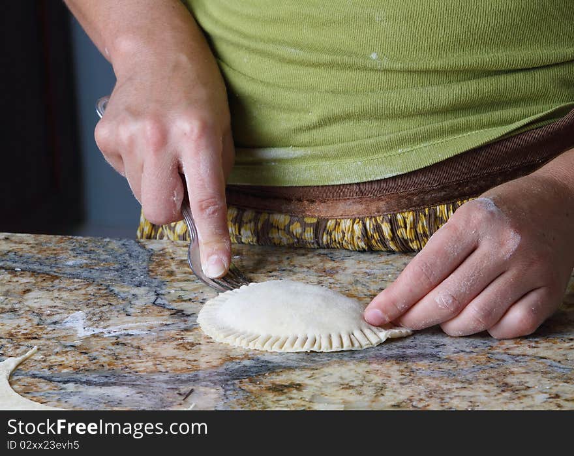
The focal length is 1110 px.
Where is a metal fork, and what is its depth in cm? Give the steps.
Position in the image: (194, 243)
Opposite edges: (98, 100), (229, 288)
Span in the image = sqrt((229 - 98)^2 + (288 - 100)^2) = 229 px
Physical span ≈ 15.9 cm
Distance from the camera = focal length * physical span / span in the image = 1110 * 15.9 / 229 = 77.1 cm
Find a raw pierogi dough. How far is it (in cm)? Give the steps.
Position in the image: (291, 319)
Opposite edges: (199, 312), (411, 331)
Span in the image = sqrt((411 - 199)^2 + (331 - 312)^2) = 213 px
Physical span ≈ 12.9 cm
Distance from the camera = focal length * physical span / span in the image = 1110 * 12.9 / 213 = 67.2 cm
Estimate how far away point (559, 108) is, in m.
0.77
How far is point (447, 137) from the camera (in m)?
0.77
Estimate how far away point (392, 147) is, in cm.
77.7
